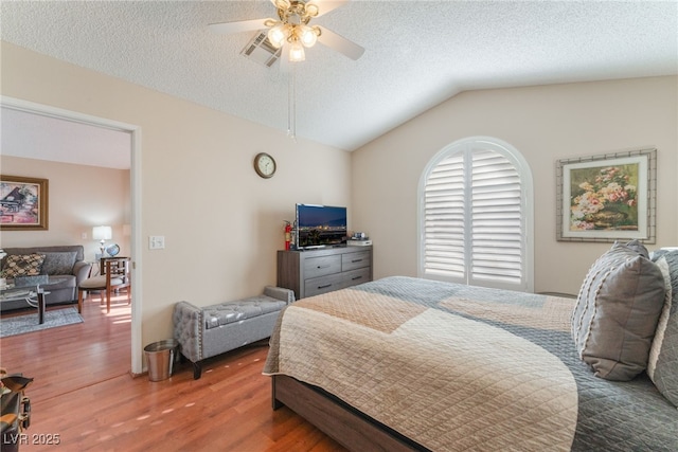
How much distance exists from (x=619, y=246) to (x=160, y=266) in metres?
3.37

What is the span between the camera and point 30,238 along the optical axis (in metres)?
4.68

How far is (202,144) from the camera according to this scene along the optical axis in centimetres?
284

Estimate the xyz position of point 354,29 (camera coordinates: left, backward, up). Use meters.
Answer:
(-0.12, -2.21, 1.57)

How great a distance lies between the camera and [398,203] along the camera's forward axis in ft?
13.3

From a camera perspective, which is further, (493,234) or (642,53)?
(493,234)

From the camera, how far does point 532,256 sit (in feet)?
10.2

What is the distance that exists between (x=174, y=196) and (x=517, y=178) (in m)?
3.65

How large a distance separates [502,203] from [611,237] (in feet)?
3.24

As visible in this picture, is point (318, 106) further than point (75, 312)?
No

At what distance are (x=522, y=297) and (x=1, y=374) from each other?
2797 millimetres

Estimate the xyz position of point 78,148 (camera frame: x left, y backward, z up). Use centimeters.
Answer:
(420, -446, 125)

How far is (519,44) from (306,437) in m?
3.37

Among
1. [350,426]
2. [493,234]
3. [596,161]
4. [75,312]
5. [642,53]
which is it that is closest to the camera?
[350,426]

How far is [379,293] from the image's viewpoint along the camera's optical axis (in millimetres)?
2117

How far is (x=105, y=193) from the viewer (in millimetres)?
5629

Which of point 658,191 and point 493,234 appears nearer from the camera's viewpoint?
point 658,191

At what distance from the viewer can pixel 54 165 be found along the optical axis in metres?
5.02

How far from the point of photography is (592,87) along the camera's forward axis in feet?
9.02

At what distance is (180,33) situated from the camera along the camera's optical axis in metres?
2.02

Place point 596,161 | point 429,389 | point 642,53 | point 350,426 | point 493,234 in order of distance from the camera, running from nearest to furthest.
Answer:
point 429,389 < point 350,426 < point 642,53 < point 596,161 < point 493,234

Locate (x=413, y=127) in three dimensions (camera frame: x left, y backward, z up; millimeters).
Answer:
(-1055, -3902, 1391)

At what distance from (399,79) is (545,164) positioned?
183cm
